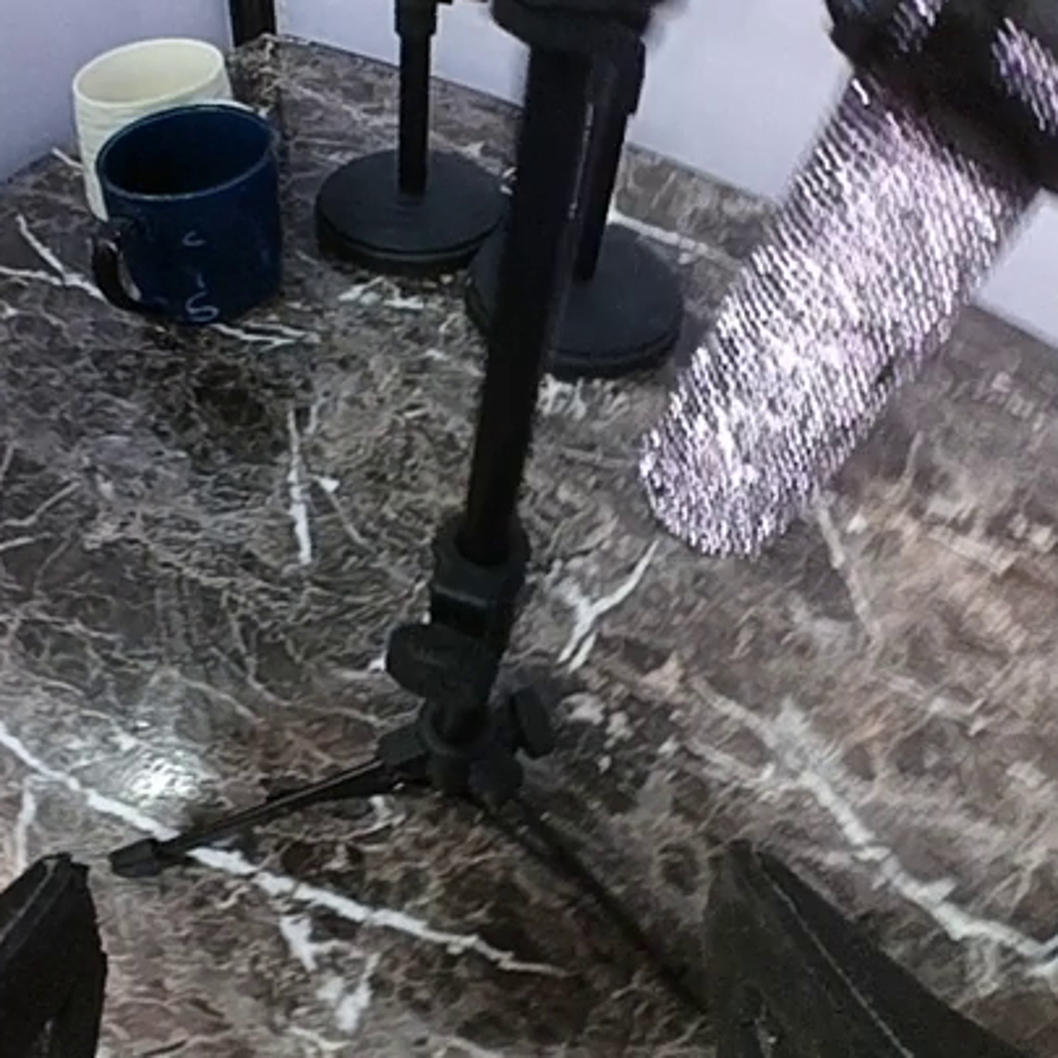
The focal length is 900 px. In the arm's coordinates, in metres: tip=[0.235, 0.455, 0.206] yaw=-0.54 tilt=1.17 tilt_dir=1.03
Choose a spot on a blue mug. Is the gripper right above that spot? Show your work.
Blue mug: at (173, 205)
Where the gripper would land: (409, 1037)
Error right in the image: about -0.102 m
Error up in the image: about 0.314 m
Image right, in the arm's axes = (cos(yaw), sin(yaw)) = (cos(-0.54), sin(-0.54)) = (0.858, -0.514)
Image up, in the arm's axes = (-sin(yaw), cos(yaw)) = (0.514, 0.858)
Move = error right * image right + error up * image up = -0.102 * (0.858, -0.514) + 0.314 * (0.514, 0.858) = (0.074, 0.322) m
Goal = tip + move = (0.235, 0.455) + (0.074, 0.322) = (0.309, 0.777) m
Distance to move = sqrt(0.074^2 + 0.322^2) = 0.330 m
Lined up (within 0.02 m)? 0.330 >= 0.02, so no
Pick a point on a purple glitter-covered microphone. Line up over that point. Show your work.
Purple glitter-covered microphone: at (892, 225)
Where the gripper would land: (409, 1037)
Error right in the image: about 0.078 m
Error up in the image: about 0.086 m
Image right, in the arm's axes = (cos(yaw), sin(yaw)) = (cos(-0.54), sin(-0.54)) = (0.858, -0.514)
Image up, in the arm's axes = (-sin(yaw), cos(yaw)) = (0.514, 0.858)
Move = error right * image right + error up * image up = 0.078 * (0.858, -0.514) + 0.086 * (0.514, 0.858) = (0.111, 0.034) m
Goal = tip + move = (0.235, 0.455) + (0.111, 0.034) = (0.346, 0.489) m
Distance to move = sqrt(0.111^2 + 0.034^2) = 0.116 m
Lined up before the move (within 0.02 m)? 0.116 >= 0.02, so no
